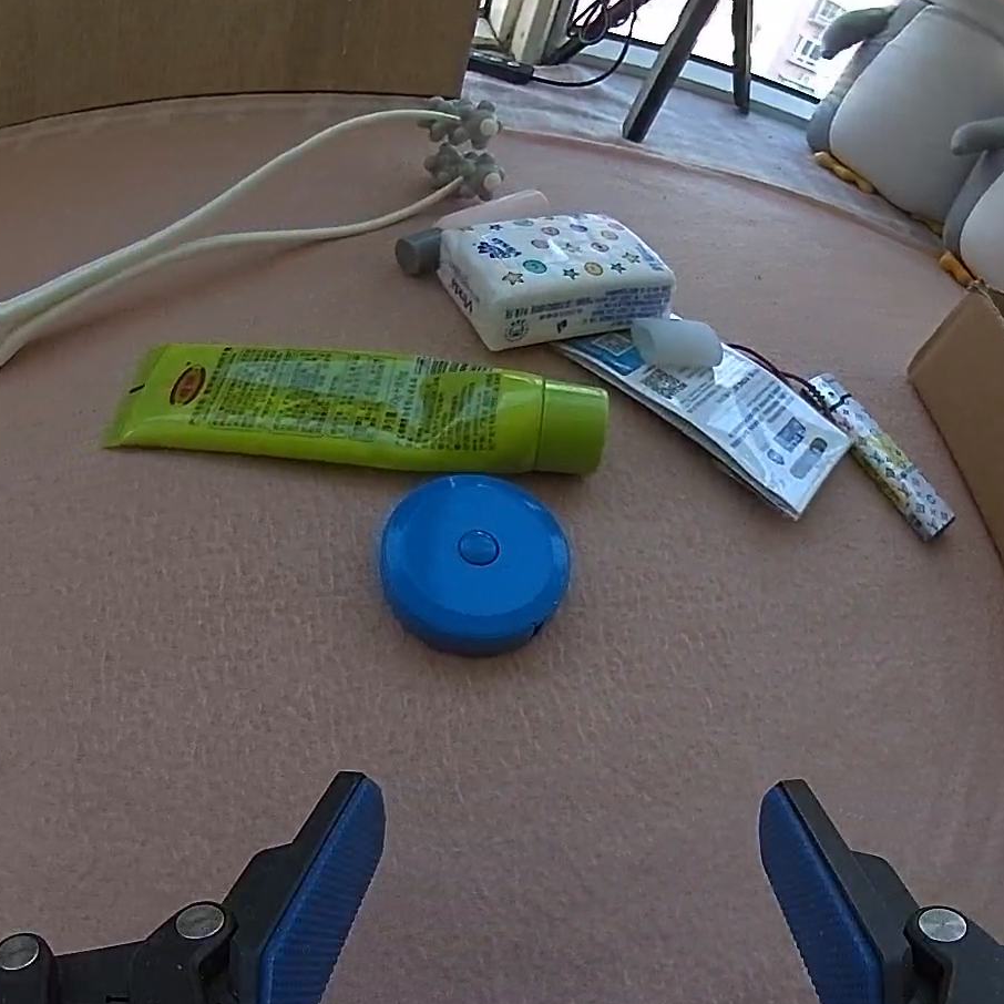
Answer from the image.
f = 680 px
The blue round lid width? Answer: 49 mm.
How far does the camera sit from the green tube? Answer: 188 mm.
